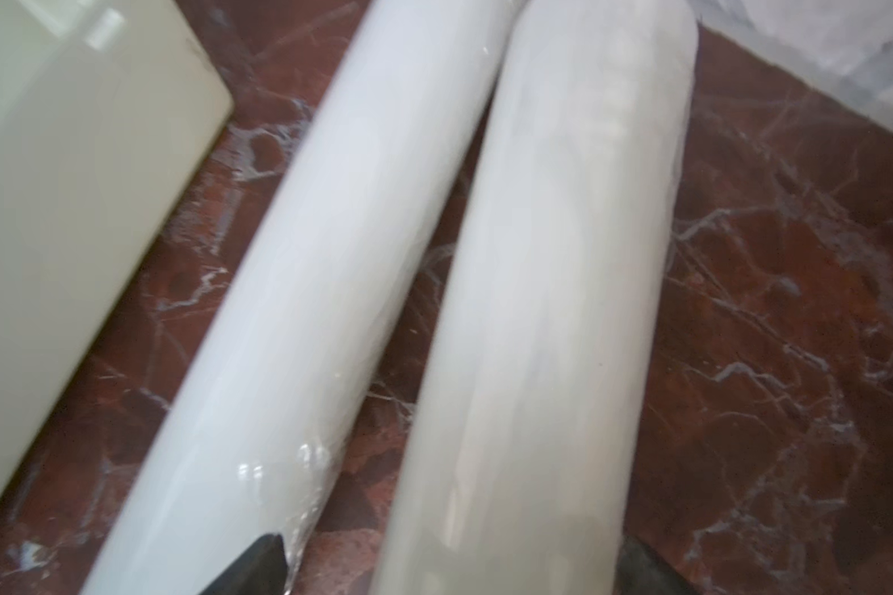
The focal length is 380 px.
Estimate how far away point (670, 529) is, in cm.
15.0
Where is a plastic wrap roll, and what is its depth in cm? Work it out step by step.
Position in the image: (240, 469)
Endpoints: (225, 300), (372, 372)
Apparent span = √((372 − 225)² + (372 − 300)²) = 164 px
True span ≈ 5.2 cm
Distance = focal length × true span ÷ apparent span = 380 × 5.2 ÷ 164 = 12.0 cm
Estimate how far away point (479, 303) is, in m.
0.112
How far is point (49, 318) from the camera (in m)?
0.145
